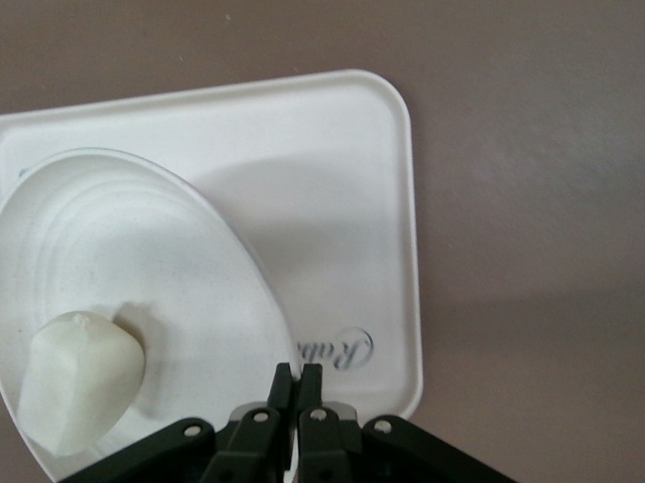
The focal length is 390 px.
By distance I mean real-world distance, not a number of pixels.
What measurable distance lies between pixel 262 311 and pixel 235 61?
0.555 ft

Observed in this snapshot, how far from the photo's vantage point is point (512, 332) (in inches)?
9.37

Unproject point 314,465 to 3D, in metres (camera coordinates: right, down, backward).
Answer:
(-0.002, 0.051, -0.088)

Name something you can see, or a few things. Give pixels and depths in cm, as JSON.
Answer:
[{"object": "bun", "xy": [81, 387], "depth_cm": 16.9}, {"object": "tray", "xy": [343, 201], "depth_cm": 24.3}]

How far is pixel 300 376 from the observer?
152mm

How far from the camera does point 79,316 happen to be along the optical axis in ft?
0.600

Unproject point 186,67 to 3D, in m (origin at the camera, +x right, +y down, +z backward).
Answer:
(-0.091, -0.116, -0.255)

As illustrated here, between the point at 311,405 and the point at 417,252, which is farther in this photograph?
the point at 417,252

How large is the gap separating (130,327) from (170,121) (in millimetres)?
137

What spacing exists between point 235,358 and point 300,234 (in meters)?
0.094

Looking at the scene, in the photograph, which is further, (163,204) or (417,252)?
(417,252)

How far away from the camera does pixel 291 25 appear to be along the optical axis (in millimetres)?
242

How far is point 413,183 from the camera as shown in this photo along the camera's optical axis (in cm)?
23.9

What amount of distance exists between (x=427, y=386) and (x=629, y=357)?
0.119 m

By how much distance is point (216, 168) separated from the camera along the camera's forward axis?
25.4 cm

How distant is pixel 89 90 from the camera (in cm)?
26.8

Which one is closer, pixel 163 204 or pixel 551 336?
pixel 163 204

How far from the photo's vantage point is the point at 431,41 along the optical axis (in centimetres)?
23.0
